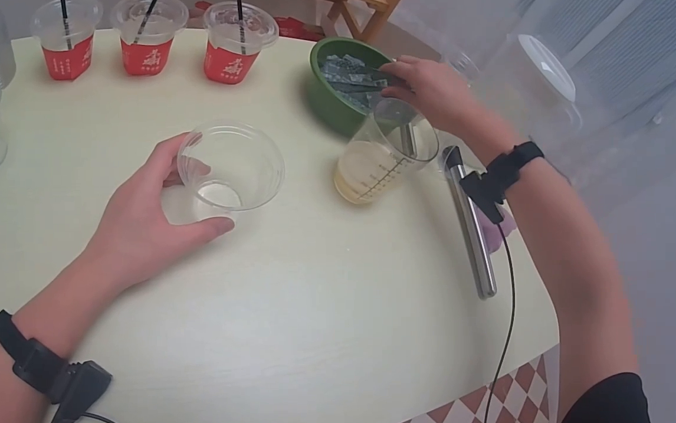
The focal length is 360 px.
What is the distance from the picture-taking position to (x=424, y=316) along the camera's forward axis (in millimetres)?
437

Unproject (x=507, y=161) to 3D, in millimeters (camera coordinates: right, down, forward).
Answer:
(193, -59, 377)

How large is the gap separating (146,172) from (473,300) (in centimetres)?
44.3

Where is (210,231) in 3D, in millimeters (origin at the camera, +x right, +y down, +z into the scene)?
(-114, 17, 312)

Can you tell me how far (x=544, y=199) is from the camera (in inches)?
13.30

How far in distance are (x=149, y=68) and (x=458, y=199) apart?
1.581ft

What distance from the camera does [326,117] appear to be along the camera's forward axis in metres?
0.51

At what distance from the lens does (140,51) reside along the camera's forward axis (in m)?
0.37

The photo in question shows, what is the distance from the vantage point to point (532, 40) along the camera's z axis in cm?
45.8

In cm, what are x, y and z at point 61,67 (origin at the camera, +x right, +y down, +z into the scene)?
(-33.3, -19.5, 33.1)

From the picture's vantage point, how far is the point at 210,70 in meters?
0.44

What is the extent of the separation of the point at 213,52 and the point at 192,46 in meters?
0.06

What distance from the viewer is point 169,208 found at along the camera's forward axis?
13.82 inches

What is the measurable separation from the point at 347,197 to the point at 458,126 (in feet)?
0.54

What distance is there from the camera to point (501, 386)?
128.2 centimetres

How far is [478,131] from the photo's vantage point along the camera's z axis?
15.88 inches
